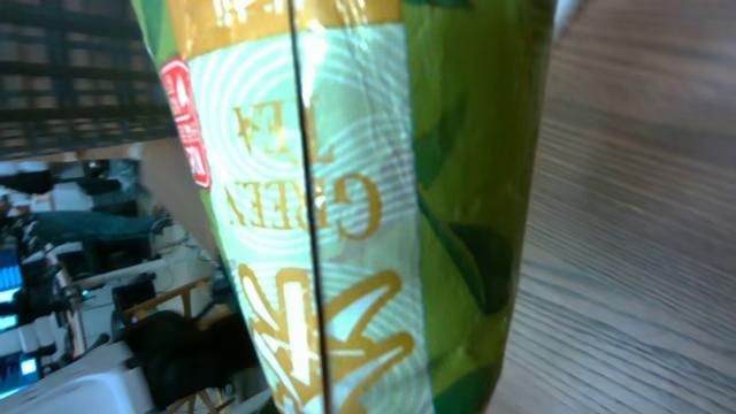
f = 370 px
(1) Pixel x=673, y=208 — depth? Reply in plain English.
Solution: I'd estimate 18.5 cm.
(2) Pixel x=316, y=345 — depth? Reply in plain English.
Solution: I'd estimate 6.0 cm.
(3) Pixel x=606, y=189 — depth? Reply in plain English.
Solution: I'd estimate 20.4 cm.
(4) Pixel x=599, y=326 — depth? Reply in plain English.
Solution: I'd estimate 21.7 cm.
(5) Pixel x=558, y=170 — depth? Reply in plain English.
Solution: I'd estimate 22.1 cm.
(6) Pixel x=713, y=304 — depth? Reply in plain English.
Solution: I'd estimate 18.0 cm.
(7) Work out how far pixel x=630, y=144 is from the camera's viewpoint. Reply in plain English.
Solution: Its depth is about 19.3 cm.
